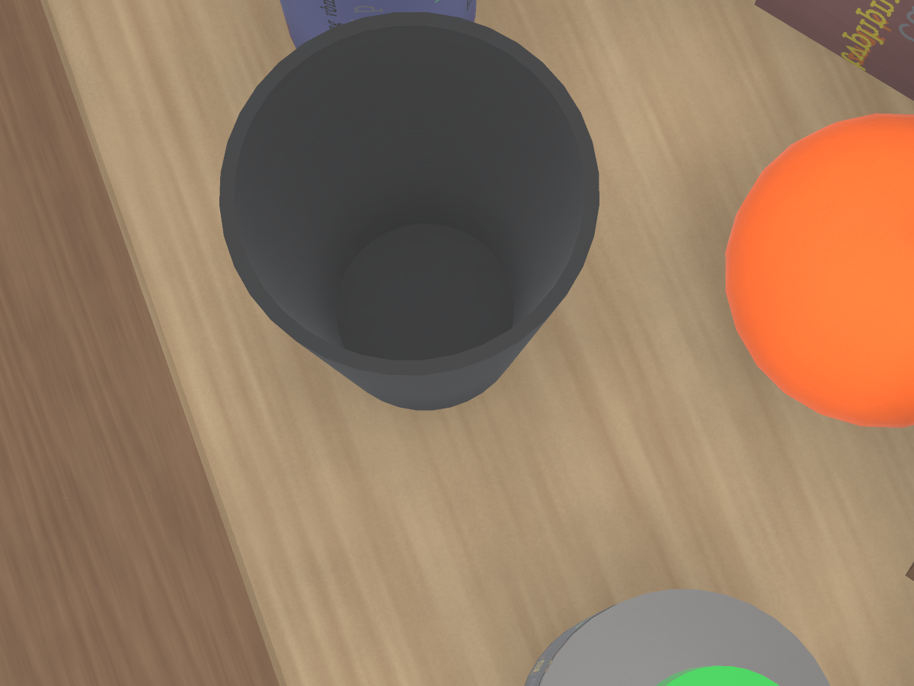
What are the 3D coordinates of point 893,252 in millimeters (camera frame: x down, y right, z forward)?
(-20, 97, 336)

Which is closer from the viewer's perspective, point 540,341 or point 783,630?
point 783,630

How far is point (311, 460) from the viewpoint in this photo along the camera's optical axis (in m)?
0.40

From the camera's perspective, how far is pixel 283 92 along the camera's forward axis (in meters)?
0.31

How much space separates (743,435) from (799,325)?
0.06 metres

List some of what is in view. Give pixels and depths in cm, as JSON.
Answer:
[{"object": "cup", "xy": [410, 202], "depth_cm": 39.3}]

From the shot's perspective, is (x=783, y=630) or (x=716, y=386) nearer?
(x=783, y=630)

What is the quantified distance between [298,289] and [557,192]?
0.220 ft

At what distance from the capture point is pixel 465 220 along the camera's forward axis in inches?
15.69

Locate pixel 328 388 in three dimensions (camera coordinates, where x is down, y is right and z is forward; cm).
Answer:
(1.2, -3.4, 40.1)

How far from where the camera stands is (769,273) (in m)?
0.35

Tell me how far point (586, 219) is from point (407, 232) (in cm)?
11.3

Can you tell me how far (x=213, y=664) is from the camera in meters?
1.21

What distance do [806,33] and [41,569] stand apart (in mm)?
958

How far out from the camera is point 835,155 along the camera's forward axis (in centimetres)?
34.9

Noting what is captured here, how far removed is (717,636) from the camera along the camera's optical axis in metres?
0.28

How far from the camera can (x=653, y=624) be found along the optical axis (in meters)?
0.28

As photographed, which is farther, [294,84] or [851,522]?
[851,522]
